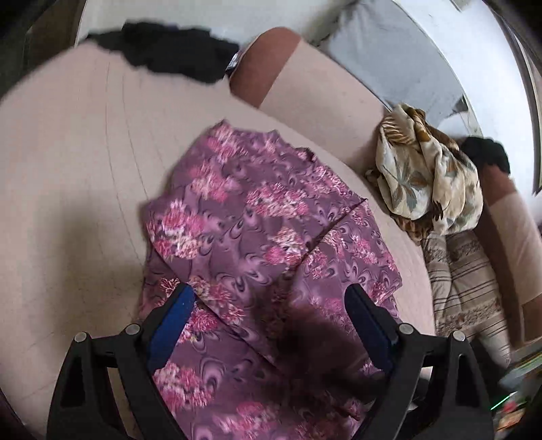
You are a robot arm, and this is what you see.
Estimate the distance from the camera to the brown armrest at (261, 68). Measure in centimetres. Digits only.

38.7

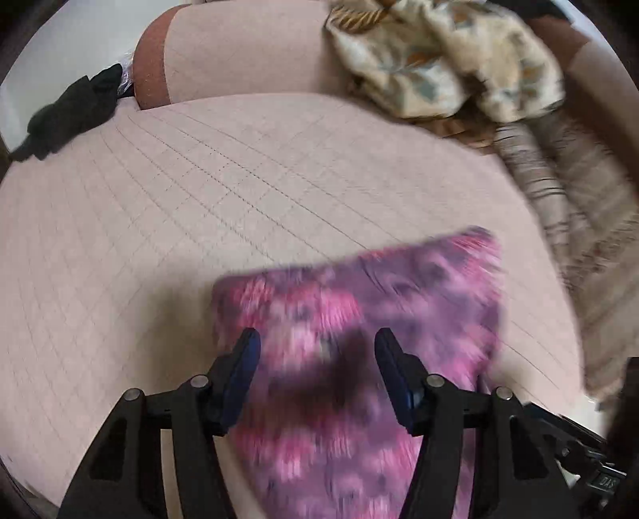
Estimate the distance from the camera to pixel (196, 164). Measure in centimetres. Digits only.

25.1

